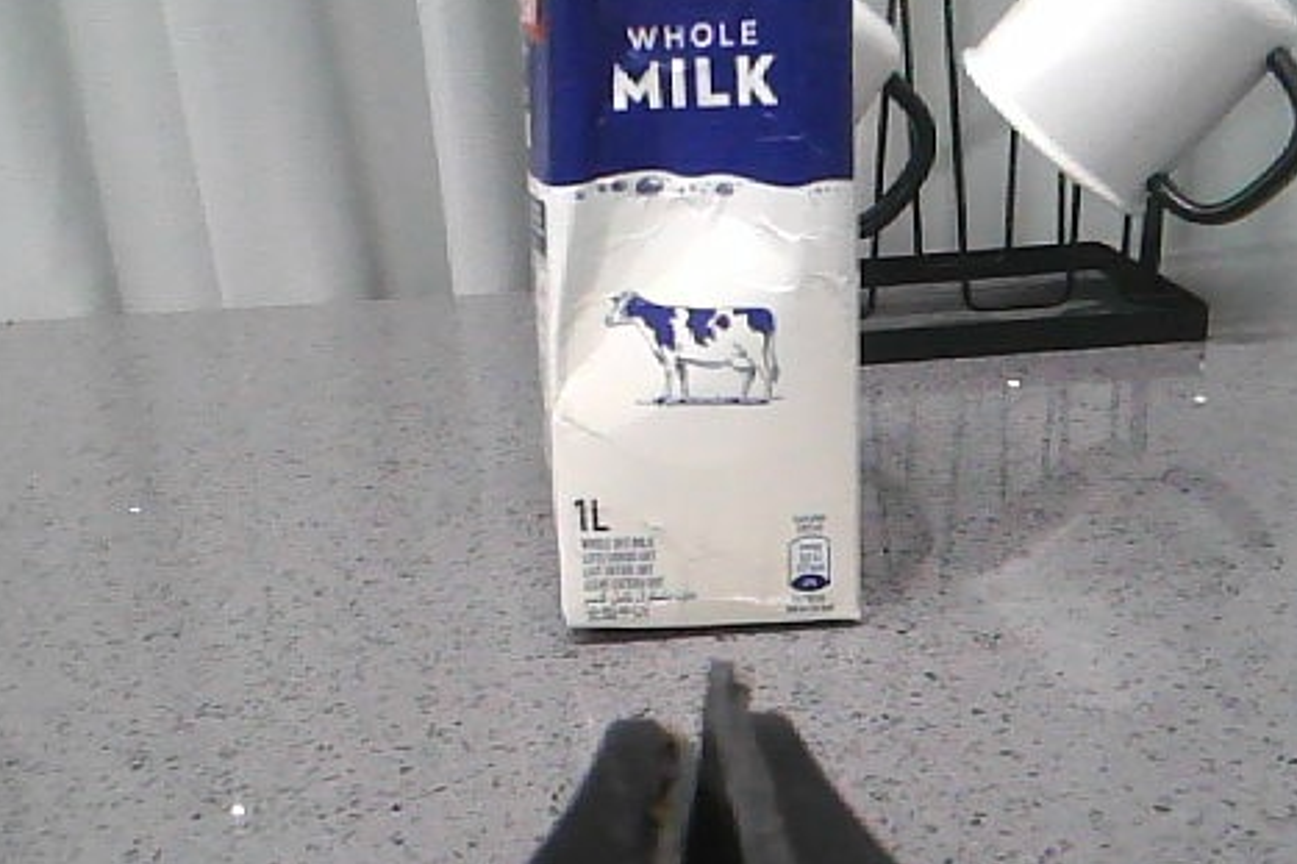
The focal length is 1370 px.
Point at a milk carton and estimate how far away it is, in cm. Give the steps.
Location: (698, 279)
Endpoints: (533, 260), (853, 256)
Size in pixels = √((853 − 533)² + (260 − 256)²) = 320 px
True size ≈ 7.2 cm
Distance = focal length × true size / size in pixels = 1370 × 7.2 / 320 = 30.8 cm
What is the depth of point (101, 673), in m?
0.345
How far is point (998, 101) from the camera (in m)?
0.511
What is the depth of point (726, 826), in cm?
9.5
